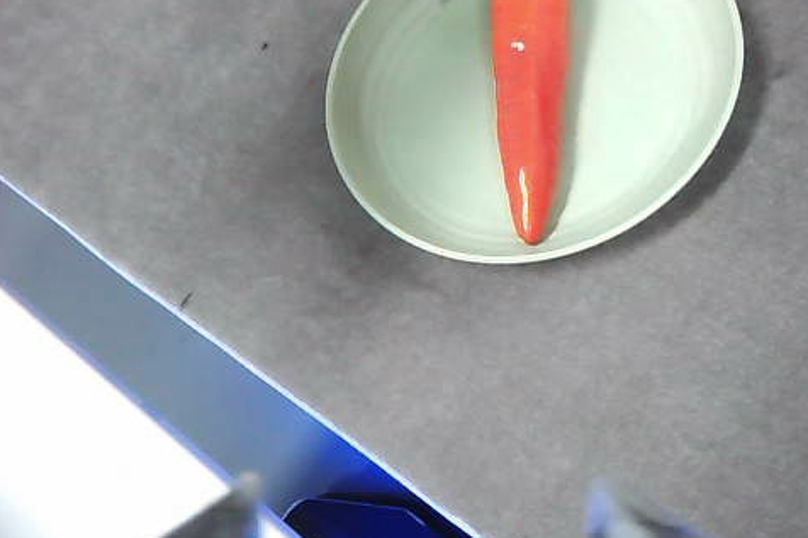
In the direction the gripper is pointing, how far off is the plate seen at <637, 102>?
around 271 millimetres

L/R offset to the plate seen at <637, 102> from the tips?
100 millimetres right

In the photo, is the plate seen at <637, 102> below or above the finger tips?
above

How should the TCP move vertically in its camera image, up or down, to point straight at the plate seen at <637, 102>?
up

